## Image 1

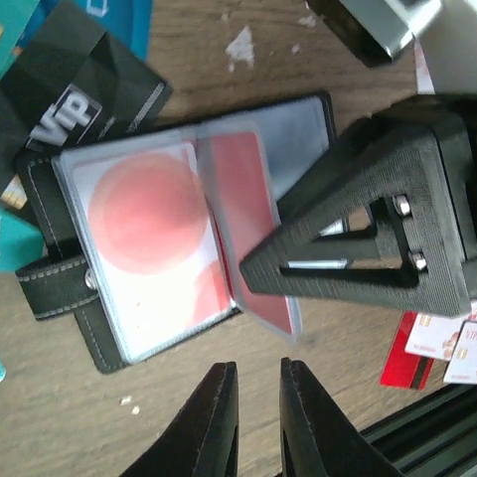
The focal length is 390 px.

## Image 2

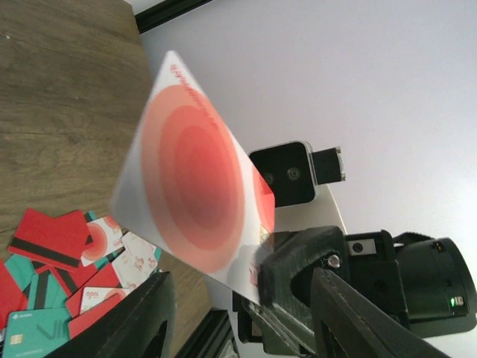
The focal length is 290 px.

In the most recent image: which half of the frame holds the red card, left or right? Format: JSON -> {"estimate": "left"}
